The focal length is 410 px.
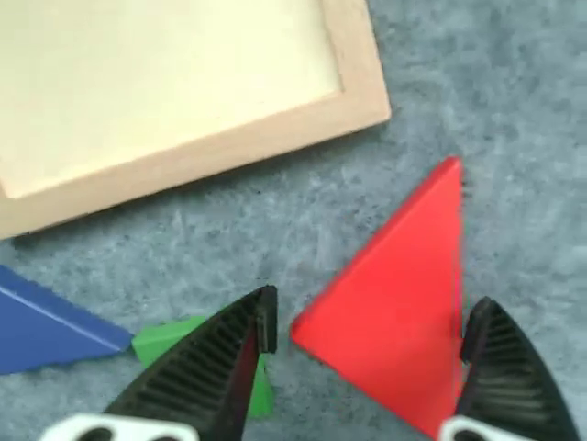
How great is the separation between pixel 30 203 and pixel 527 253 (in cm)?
13.7

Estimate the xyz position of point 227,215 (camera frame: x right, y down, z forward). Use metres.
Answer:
(-0.022, -0.002, 0.120)

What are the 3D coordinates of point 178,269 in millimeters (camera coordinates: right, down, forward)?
(-38, 15, 126)

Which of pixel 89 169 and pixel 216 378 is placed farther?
pixel 89 169

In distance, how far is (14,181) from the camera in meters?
0.118

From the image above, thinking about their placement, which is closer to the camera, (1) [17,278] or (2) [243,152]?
(2) [243,152]

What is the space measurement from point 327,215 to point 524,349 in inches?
2.26

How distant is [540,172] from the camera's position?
108mm

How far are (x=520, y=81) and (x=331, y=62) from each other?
4.6cm

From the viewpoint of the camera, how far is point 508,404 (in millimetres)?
79

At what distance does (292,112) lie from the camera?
0.329 feet

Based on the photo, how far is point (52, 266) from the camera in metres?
0.130

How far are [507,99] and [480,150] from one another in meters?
0.013

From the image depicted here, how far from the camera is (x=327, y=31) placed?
99 mm

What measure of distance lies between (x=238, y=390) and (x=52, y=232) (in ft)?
0.259

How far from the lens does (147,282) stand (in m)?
0.129

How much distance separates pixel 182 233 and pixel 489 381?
0.088m

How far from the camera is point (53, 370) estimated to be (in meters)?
0.143

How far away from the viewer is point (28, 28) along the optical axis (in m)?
0.105

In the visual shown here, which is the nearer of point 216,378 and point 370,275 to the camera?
point 216,378

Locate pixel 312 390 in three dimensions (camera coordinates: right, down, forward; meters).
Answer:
(0.003, 0.056, 0.137)
